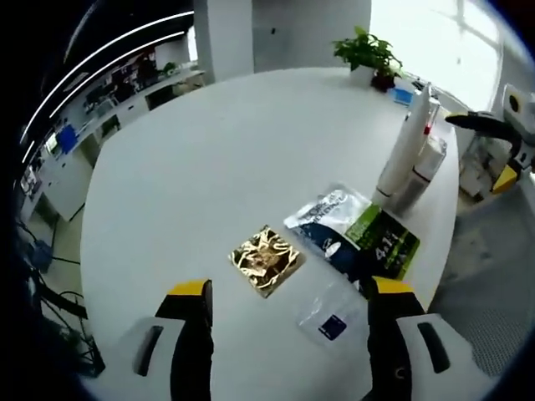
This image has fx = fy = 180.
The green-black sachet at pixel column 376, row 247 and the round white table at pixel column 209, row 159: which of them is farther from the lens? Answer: The round white table
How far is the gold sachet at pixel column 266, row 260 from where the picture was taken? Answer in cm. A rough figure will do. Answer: Approximately 19cm
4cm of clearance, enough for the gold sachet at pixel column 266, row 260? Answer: No
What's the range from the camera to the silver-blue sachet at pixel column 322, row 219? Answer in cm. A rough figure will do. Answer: Approximately 22cm
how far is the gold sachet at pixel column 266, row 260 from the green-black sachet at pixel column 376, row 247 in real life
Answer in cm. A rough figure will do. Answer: Approximately 13cm
